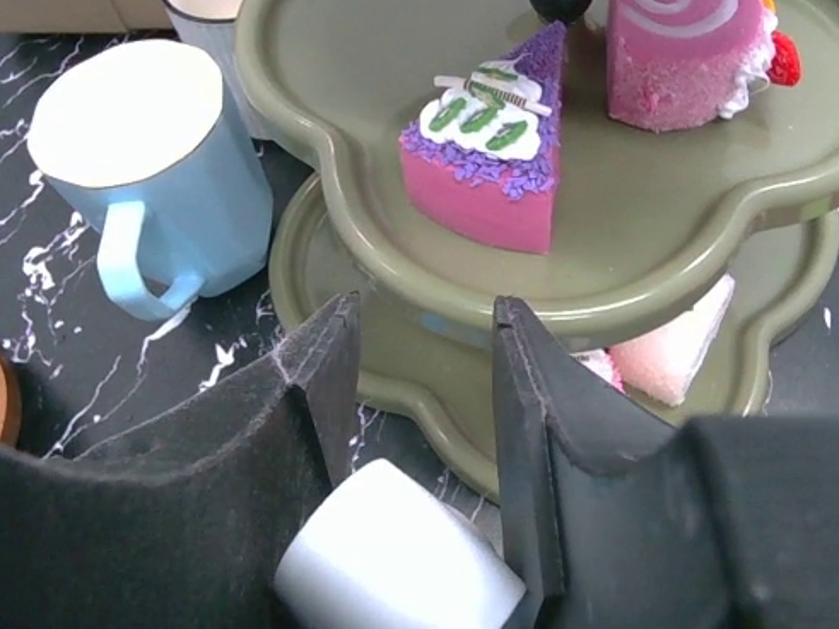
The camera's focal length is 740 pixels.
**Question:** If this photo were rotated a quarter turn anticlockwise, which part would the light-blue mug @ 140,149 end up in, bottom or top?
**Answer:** bottom

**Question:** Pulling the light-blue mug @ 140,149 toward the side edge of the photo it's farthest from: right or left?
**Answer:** right

